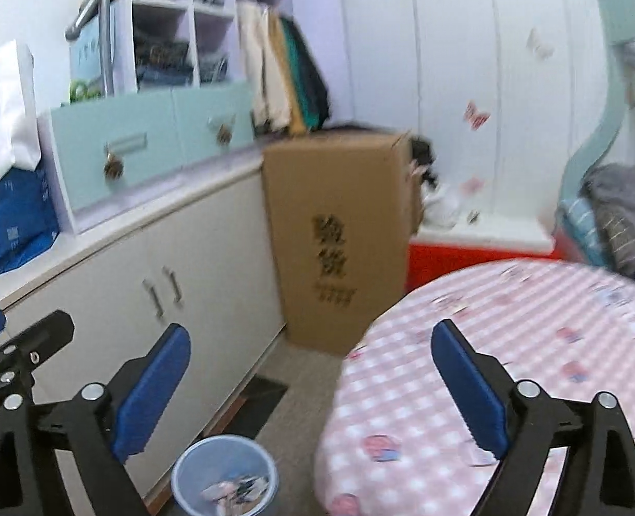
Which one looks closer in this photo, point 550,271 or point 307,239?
point 550,271

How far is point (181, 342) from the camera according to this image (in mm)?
102

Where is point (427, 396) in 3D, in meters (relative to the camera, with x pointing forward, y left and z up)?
(0.274, -0.105, -0.134)

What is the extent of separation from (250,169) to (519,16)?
142.2 cm

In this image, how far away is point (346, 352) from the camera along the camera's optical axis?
1.251 metres

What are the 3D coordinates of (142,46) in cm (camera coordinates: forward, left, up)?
(61.9, 46.7, 55.6)

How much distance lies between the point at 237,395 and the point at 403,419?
3.206ft

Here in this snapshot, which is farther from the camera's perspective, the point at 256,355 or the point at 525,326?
the point at 256,355

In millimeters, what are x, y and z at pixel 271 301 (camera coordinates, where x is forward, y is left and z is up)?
(1226, 178, -167)

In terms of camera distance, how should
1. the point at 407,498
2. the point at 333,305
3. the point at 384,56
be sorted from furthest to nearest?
the point at 384,56 > the point at 333,305 > the point at 407,498

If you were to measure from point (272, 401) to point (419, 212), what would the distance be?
968mm

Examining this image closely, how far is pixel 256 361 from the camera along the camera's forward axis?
1.174m

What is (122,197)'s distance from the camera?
2.209 ft

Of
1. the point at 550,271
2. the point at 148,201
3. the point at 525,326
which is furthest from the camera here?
the point at 148,201

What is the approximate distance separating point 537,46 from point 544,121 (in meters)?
0.370

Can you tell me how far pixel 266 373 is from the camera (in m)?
1.212

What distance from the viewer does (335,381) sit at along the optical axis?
45.35 inches

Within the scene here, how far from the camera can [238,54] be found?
3.176 feet

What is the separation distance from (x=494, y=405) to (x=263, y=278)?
3.633 ft

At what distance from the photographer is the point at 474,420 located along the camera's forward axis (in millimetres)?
78

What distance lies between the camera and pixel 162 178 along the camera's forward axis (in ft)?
2.568

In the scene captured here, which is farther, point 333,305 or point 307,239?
point 333,305

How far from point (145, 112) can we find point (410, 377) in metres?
0.809
